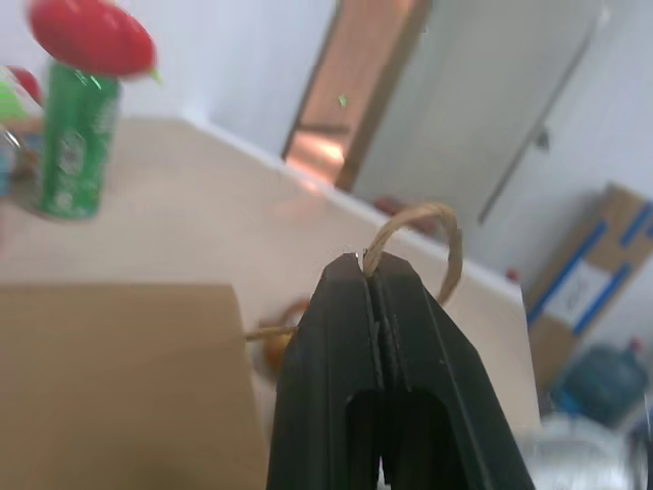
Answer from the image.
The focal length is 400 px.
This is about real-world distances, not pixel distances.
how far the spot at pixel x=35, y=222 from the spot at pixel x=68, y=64 0.136 metres.
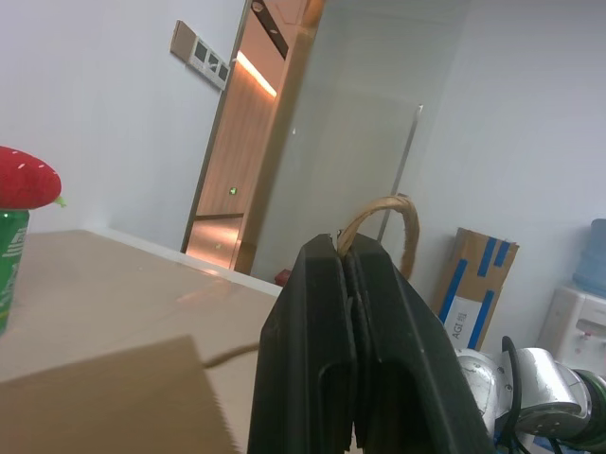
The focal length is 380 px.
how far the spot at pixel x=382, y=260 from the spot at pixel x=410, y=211 0.027 metres.
